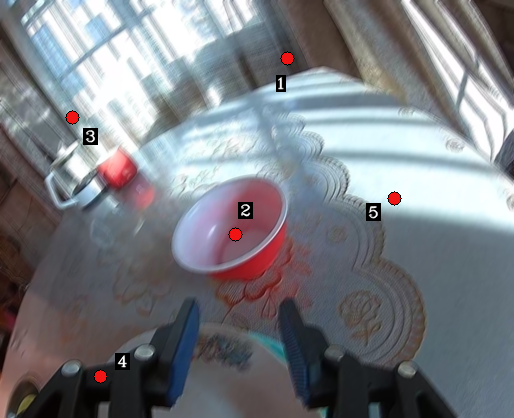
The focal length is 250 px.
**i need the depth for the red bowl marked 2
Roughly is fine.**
Approx. 0.28m.

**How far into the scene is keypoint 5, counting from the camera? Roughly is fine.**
Approx. 0.24m.

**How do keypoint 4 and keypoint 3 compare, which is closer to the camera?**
Keypoint 4.

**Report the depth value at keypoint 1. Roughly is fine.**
Approx. 0.87m.

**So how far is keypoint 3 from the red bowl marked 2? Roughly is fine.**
Approx. 1.05m.

